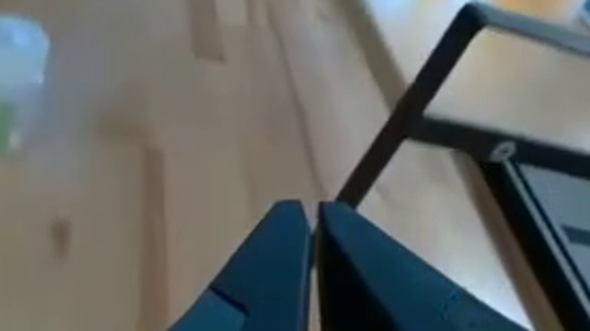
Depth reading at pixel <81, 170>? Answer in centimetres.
32.8 centimetres.
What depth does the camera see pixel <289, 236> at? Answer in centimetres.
9.1 centimetres.
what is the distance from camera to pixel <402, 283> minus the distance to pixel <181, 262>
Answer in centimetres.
-23.8 centimetres.
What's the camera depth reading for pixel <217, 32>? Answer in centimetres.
47.2 centimetres.
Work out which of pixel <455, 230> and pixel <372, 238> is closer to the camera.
Pixel <372, 238>.
